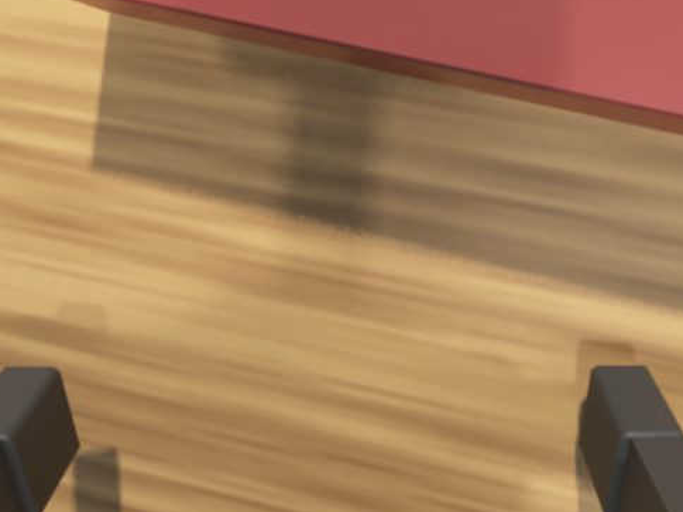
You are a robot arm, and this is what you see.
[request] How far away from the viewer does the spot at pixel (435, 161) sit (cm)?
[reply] 11.2 centimeters.
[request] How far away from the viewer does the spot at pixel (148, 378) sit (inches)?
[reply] 5.2 inches.
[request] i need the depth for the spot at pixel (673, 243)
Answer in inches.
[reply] 4.1 inches.
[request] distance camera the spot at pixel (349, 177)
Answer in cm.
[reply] 11.6 centimeters.
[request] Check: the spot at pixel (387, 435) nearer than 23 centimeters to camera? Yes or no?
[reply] Yes.
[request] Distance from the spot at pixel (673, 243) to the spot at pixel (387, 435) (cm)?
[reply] 6.1 centimeters.
